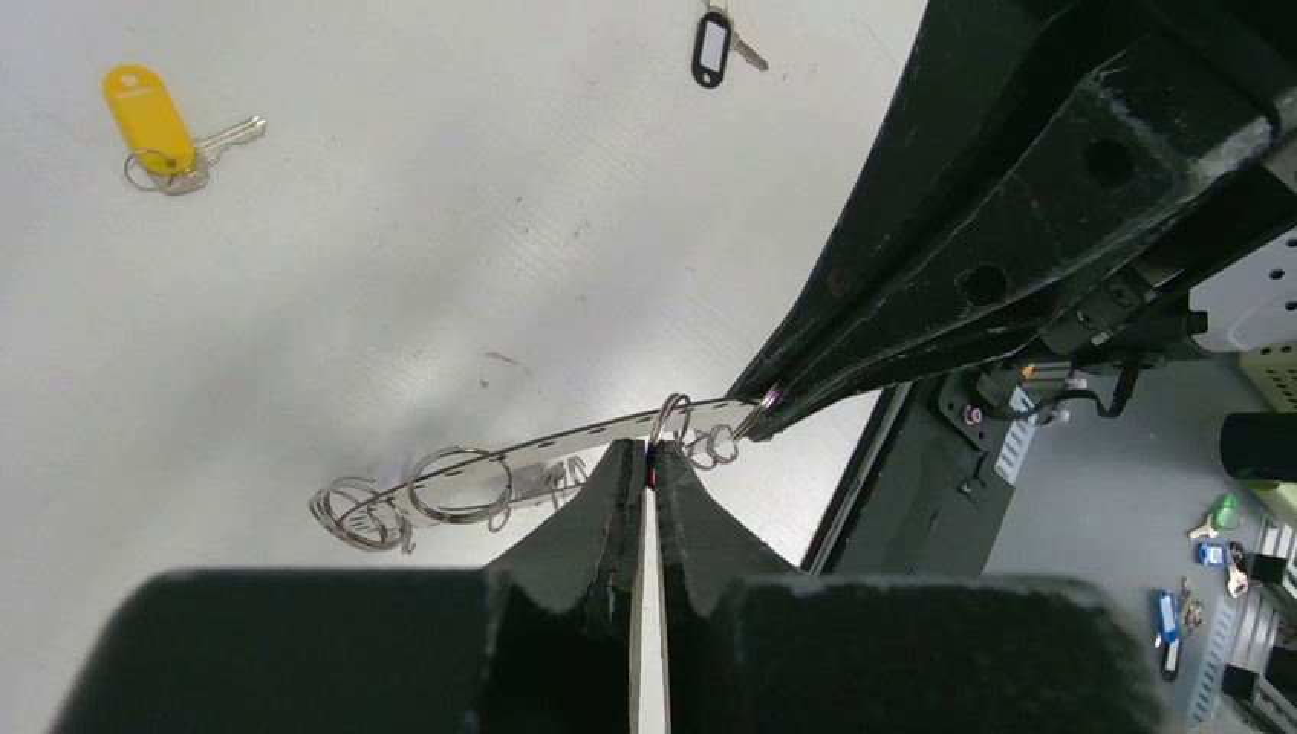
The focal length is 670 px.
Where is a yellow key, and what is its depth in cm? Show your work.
Position in the image: (141, 106)
Edges: (122, 67), (175, 173)
Size in the image = √((175 - 122)² + (173 - 67)²) = 119 px
Physical size ≈ 5.0 cm
Depth = focal length × physical size / size in the image = 670 × 5.0 / 119 = 28.2 cm
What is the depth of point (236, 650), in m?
0.031
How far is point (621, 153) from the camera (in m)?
0.386
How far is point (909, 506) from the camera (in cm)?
47.6
